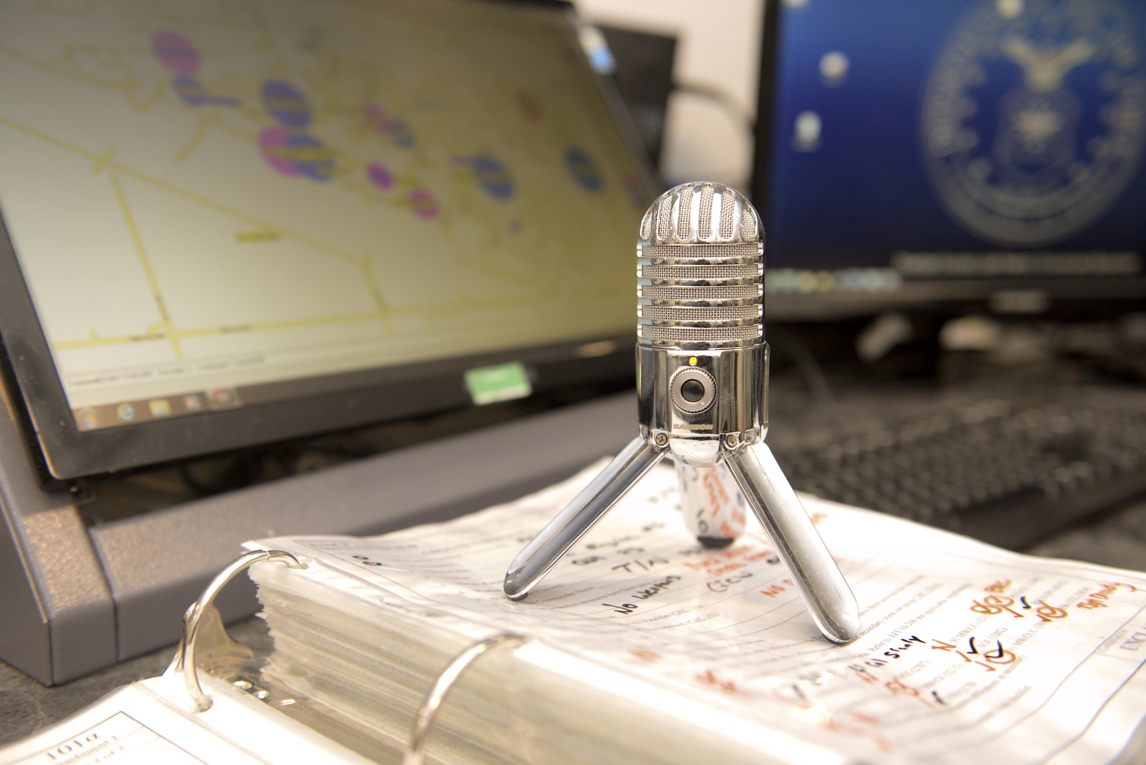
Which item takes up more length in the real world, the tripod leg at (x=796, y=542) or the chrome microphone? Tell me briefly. I think the chrome microphone.
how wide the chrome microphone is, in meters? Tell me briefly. Roughly 0.046 meters.
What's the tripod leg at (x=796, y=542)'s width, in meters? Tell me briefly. The tripod leg at (x=796, y=542): about 0.015 meters.
